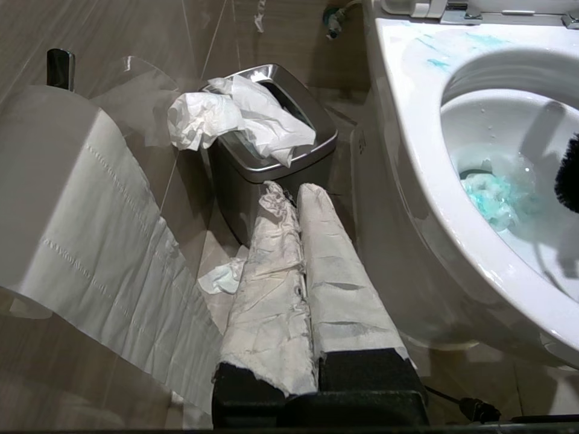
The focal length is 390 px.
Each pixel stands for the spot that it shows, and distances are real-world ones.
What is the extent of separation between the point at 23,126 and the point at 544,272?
1.983ft

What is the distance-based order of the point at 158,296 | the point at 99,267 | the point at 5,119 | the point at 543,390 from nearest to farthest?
1. the point at 5,119
2. the point at 99,267
3. the point at 158,296
4. the point at 543,390

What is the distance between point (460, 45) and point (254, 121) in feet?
1.063

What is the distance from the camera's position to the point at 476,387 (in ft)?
2.488

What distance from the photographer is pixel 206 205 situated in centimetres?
85.5

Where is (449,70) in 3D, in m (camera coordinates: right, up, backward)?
(0.211, 0.195, -0.543)

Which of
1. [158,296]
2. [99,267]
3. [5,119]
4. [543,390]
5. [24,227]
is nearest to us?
[24,227]

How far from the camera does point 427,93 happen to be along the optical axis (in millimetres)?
519

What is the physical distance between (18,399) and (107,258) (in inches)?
6.60

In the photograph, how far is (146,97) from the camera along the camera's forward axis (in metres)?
0.506

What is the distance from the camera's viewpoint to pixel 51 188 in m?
0.169

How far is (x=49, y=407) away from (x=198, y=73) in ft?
1.943

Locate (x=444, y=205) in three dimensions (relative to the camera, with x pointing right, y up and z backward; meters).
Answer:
(0.161, 0.011, -0.426)

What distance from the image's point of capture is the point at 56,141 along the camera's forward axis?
0.177 meters

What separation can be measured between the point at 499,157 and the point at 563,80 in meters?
0.131

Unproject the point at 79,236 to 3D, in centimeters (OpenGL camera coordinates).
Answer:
(-10.2, -1.0, -18.3)

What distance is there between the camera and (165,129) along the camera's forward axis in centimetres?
58.6

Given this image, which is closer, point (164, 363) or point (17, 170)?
point (17, 170)

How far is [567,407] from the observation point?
0.745 meters

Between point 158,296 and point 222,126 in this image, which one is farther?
point 222,126

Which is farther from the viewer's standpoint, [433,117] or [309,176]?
[309,176]

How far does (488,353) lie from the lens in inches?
31.37

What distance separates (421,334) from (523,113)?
0.430 meters
